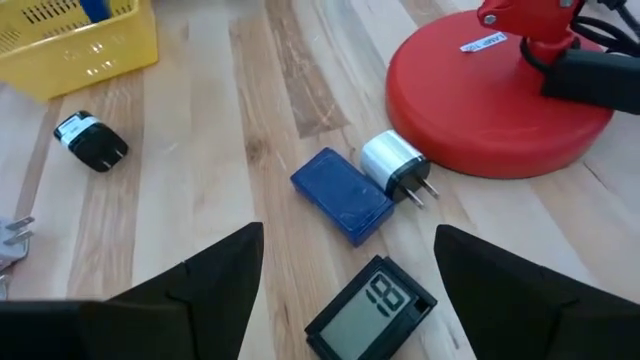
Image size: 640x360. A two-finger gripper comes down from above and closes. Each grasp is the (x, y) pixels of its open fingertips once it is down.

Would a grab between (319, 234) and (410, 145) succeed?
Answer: Yes

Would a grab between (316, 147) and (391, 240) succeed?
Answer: Yes

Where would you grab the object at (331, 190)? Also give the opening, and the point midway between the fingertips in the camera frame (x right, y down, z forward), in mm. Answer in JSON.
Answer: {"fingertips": [[328, 146], [392, 231]], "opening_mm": 77, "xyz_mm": [24, 1, 214]}

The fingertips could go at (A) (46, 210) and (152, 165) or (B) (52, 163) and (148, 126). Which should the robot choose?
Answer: B

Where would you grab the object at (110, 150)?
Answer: [[74, 172], [126, 127]]

